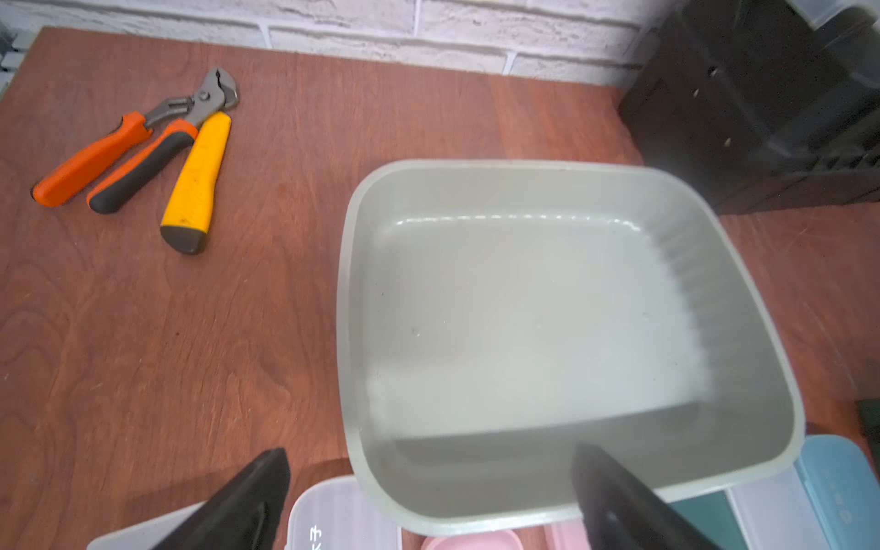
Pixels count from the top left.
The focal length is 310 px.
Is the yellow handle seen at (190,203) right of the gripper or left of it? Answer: Left
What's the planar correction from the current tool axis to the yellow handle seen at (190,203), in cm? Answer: Left: 21.6 centimetres, up: 2.3 centimetres
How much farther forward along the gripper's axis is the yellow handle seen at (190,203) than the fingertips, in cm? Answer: 21.1 centimetres
